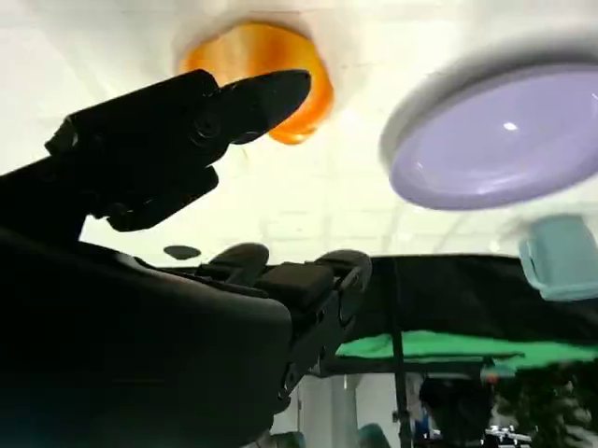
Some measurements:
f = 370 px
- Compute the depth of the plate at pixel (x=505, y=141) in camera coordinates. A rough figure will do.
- approximately 32 centimetres
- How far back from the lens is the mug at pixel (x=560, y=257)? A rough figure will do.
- approximately 46 centimetres
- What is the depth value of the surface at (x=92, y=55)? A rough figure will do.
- approximately 24 centimetres
